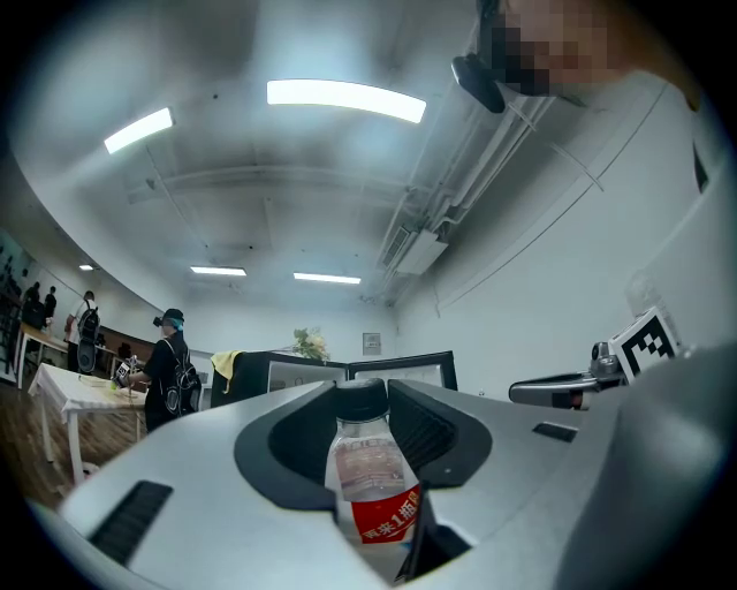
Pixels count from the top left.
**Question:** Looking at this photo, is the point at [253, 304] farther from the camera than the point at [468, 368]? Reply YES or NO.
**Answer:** YES

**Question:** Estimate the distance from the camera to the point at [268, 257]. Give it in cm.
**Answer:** 332cm

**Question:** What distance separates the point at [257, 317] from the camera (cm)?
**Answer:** 380cm

